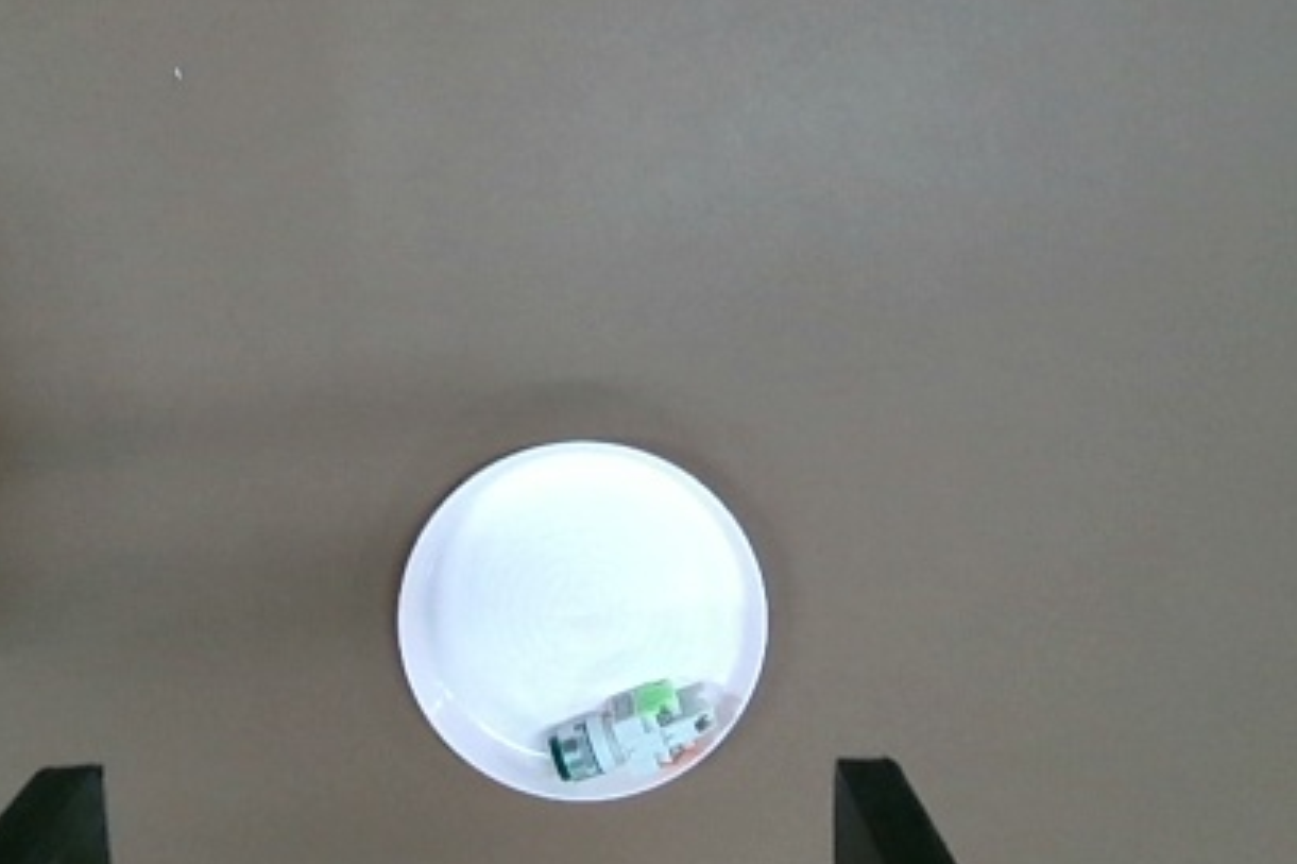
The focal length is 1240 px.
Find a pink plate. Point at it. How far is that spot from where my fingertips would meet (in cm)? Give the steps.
Where the fingertips would meet: pixel (471, 785), depth ≈ 16.4 cm
Pink plate: pixel (546, 588), depth ≈ 62.4 cm
Forward = object depth - fingertip depth = 62.4 - 16.4 = 46.0 cm
Right of the fingertips ≈ 0.8 cm
Down from the fingertips ≈ 6.7 cm
Straight-line distance = √(forward² + right² + down²) = √(46.0² + 0.8² + 6.7²) = 46.5 cm
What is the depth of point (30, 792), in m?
0.143
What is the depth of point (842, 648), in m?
0.631
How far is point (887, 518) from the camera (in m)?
0.625
